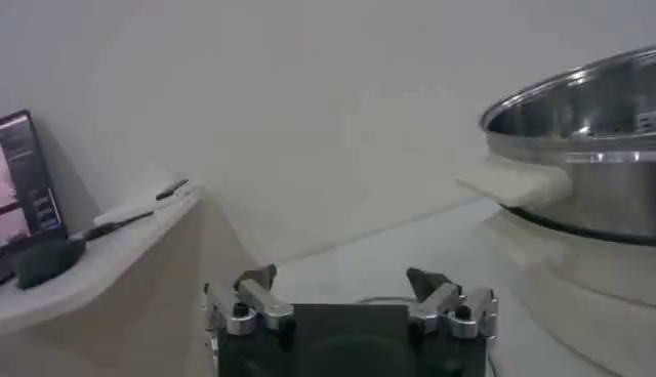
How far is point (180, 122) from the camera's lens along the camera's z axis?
24.29 inches

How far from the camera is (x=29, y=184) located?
605 millimetres

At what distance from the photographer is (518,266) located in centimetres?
26.9

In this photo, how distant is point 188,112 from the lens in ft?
2.009

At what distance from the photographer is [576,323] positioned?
11.38 inches

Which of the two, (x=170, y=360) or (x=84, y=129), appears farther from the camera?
(x=170, y=360)

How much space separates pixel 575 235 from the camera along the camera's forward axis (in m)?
0.244

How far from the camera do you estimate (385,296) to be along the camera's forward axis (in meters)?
0.483

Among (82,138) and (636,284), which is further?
(82,138)

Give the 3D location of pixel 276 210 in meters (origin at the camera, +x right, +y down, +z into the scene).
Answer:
(-0.103, 0.034, 0.661)

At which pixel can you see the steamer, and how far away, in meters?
(583, 154), 0.218 meters

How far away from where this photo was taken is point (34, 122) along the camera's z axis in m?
0.618

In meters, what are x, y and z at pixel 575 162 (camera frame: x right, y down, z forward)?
(0.165, -0.020, 0.224)

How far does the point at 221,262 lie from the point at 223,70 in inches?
14.72

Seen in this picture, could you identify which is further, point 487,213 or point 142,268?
point 142,268

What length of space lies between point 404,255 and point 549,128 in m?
0.283

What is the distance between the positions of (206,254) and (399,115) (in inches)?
18.35

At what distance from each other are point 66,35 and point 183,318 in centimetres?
57.9
